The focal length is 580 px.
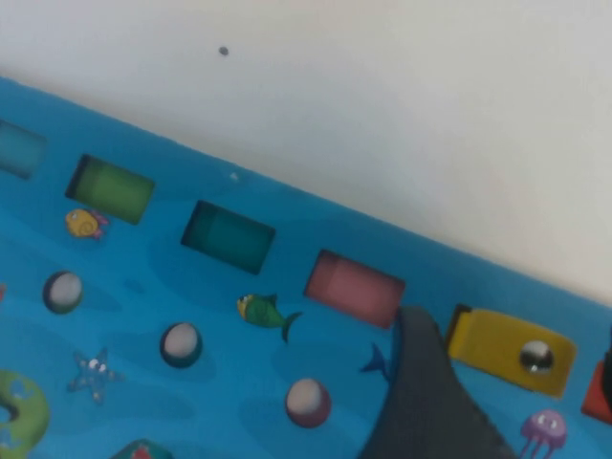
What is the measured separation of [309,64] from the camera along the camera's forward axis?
192 mm

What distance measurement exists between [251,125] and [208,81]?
22 millimetres

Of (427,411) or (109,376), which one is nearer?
(427,411)

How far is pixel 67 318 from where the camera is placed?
181 mm

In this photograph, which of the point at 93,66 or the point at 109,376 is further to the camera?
the point at 93,66

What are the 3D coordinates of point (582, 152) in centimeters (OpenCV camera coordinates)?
(8.5, -2.5, 17.3)

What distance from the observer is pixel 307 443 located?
0.536ft

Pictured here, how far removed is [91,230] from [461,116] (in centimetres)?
12.2

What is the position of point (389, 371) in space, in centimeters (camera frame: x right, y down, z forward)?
(2.6, 3.8, 16.3)

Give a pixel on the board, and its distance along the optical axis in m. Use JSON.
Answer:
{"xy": [144, 316], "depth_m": 0.177}

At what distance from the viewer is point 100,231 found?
0.604ft

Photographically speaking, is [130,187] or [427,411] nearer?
[427,411]

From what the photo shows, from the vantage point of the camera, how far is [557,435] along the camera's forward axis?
15.5cm

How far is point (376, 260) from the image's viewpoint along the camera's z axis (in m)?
0.169

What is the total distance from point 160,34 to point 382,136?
0.283ft

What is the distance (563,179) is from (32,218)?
0.166 meters

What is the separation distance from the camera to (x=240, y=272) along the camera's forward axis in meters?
0.175

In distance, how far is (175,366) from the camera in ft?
0.567
